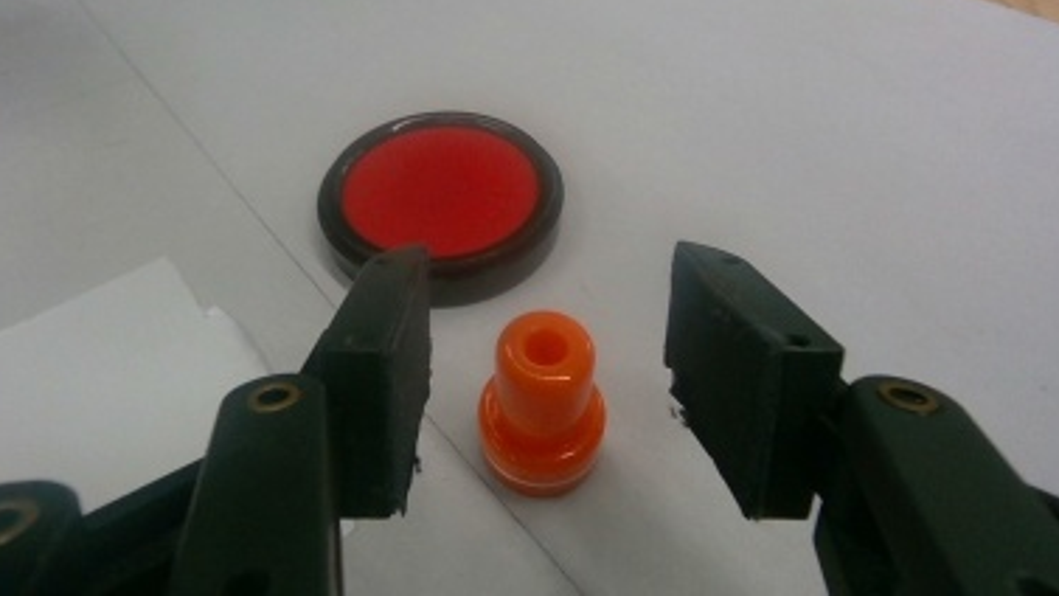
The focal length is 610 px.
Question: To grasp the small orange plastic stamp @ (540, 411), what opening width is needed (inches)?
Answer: 1.0 in

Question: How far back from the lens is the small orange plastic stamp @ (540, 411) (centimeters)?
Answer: 11.1 cm

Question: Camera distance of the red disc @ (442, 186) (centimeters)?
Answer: 17.2 cm

